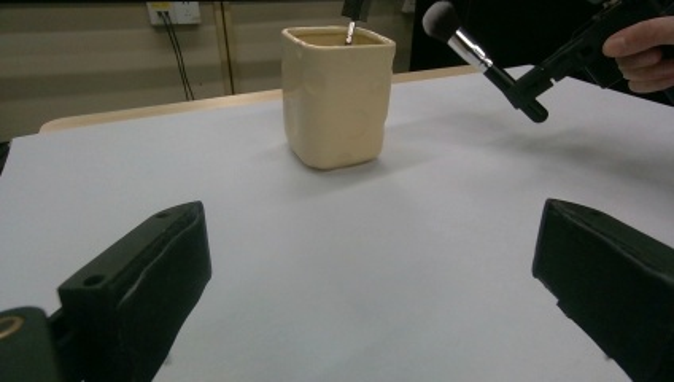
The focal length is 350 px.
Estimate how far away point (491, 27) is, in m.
1.32
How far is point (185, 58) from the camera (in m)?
1.33
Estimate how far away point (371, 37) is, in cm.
30.8
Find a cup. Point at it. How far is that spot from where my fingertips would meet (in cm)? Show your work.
Where the fingertips would meet: at (366, 213), depth ≈ 11.4 cm
Cup: at (336, 74), depth ≈ 26.2 cm
Ahead = object depth - fingertip depth = 26.2 - 11.4 = 14.8 cm
Right of the fingertips ≈ -1.1 cm
Down from the fingertips ≈ -9.6 cm
Total distance = sqrt(ahead^2 + right^2 + down^2) = sqrt(14.8^2 + (-1.1)^2 + (-9.6)^2) = 17.7 cm
